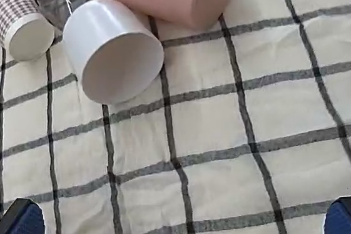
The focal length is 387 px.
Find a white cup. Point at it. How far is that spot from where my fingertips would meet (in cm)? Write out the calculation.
Where the fingertips would meet: at (187, 203), depth: about 12.9 cm
White cup: at (113, 57), depth: about 27.2 cm
Forward = object depth - fingertip depth = 27.2 - 12.9 = 14.3 cm
Right of the fingertips: about -5.2 cm
Down from the fingertips: about -6.5 cm
Distance = sqrt(forward^2 + right^2 + down^2) = sqrt(14.3^2 + (-5.2)^2 + (-6.5)^2) = 16.5 cm
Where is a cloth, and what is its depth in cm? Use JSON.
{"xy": [303, 137], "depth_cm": 25.1}
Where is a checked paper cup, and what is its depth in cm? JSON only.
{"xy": [9, 20], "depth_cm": 32.9}
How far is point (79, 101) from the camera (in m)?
0.327
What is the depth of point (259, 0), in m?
0.313
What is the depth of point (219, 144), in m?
0.270
